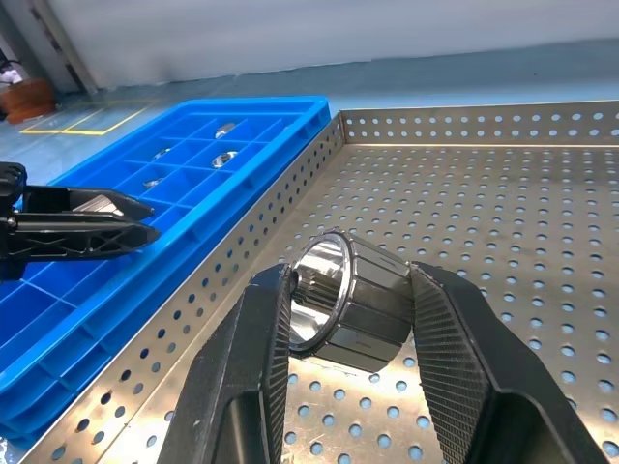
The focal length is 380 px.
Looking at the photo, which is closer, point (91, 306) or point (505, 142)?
point (91, 306)

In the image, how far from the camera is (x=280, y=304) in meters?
0.075

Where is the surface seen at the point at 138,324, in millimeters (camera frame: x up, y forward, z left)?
(-65, 267, 117)

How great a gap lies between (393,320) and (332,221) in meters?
0.266

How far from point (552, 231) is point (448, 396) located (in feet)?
0.872

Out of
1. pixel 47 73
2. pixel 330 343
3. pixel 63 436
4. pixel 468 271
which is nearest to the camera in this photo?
pixel 330 343

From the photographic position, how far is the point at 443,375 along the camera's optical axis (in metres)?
0.074

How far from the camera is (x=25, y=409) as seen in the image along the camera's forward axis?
0.212 meters

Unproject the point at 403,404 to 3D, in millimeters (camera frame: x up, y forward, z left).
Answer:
(-96, 211, -54)

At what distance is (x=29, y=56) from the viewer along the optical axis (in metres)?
1.026

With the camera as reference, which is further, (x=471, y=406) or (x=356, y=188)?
(x=356, y=188)

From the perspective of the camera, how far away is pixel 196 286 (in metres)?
0.277

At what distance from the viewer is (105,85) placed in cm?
99.3

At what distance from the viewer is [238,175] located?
340mm

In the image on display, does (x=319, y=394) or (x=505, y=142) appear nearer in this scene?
(x=319, y=394)

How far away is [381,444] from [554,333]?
0.396ft

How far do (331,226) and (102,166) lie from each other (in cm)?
31.3

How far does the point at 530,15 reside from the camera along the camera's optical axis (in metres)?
0.511

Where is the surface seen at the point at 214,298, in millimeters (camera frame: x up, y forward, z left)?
(-52, 295, 71)

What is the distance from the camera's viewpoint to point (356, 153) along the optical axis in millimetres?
447

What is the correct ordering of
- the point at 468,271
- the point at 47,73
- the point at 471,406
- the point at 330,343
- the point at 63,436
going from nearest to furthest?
the point at 471,406 → the point at 330,343 → the point at 63,436 → the point at 468,271 → the point at 47,73

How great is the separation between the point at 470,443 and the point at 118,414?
234 mm

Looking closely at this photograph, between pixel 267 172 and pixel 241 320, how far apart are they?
310 mm
